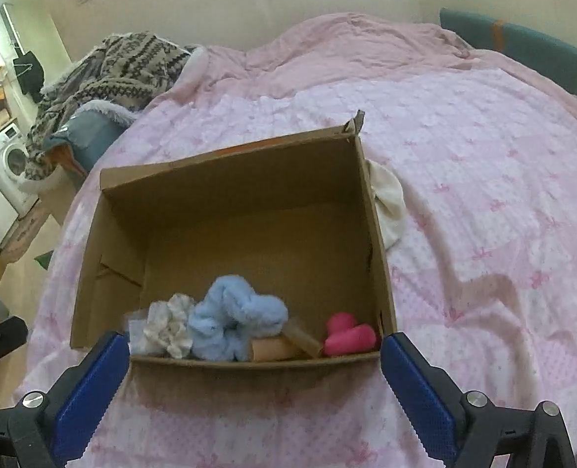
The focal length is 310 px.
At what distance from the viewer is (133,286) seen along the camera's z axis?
33.3 centimetres

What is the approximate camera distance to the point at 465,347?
0.761 feet

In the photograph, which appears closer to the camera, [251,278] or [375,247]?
[375,247]

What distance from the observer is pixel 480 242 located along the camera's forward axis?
309mm

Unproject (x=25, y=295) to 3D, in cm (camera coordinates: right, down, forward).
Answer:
(-147.9, 33.3, 122.3)

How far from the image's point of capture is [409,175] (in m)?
0.42

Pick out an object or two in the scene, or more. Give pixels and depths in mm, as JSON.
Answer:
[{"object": "cream-white cloth", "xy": [389, 203], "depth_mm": 364}, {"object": "open cardboard box", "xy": [381, 253], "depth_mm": 203}, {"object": "bed", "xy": [507, 213], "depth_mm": 325}]

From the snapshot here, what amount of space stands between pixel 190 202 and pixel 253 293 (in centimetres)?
13.6

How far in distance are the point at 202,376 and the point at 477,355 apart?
10.36 inches

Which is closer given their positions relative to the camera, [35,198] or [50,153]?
[50,153]

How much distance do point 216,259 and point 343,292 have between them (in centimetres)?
14.8

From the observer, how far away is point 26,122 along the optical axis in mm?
2034

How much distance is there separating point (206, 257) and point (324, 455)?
0.25 metres

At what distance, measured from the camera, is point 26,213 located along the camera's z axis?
2.05 meters

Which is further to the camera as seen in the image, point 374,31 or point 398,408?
point 374,31

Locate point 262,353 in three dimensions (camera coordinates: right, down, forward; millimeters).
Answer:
(-22, 106, 255)

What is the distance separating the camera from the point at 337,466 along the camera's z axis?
0.18 meters

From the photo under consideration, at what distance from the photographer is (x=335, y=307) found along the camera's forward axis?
11.40 inches
